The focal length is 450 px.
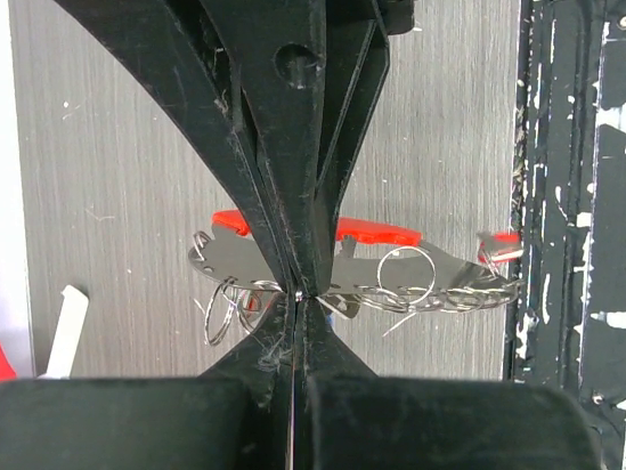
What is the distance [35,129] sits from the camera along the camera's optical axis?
25.98 inches

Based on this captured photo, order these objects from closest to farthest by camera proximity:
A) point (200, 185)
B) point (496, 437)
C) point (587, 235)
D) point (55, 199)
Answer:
point (496, 437)
point (587, 235)
point (200, 185)
point (55, 199)

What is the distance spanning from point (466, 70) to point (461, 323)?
26.1 centimetres

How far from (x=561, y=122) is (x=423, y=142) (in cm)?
12.8

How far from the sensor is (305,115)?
91 mm

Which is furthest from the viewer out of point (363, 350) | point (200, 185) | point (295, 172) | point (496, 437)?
point (200, 185)

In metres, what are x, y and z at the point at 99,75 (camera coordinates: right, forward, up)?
(-0.297, 0.613, 0.222)

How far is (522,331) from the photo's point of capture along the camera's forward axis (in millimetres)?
458

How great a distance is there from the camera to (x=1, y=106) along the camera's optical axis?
26.39 inches

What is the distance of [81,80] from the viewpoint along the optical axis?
24.49 inches

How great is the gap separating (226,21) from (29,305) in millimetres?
785

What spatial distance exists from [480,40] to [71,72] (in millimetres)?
543

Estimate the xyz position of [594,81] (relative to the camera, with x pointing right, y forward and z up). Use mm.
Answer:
(258, 418, 141)

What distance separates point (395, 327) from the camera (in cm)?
50.2

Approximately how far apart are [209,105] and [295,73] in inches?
0.80

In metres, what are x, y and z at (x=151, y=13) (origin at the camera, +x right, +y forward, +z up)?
(-0.027, 0.073, 0.037)

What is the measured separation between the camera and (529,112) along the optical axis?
440mm

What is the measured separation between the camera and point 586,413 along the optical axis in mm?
441

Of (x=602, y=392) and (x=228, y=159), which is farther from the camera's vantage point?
(x=602, y=392)

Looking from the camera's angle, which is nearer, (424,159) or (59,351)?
(424,159)

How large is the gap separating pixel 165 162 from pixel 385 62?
0.502 metres

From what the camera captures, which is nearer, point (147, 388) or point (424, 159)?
point (147, 388)

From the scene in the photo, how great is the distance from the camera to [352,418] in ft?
0.105
